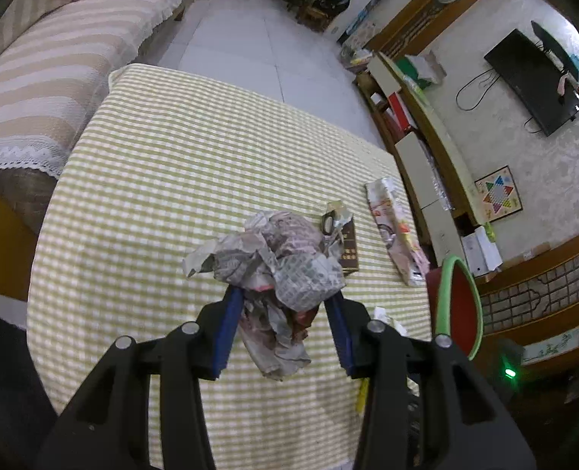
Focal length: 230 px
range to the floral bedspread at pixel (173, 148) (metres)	No floral bedspread visible
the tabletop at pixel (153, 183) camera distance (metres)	0.199
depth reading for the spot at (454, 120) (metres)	1.283
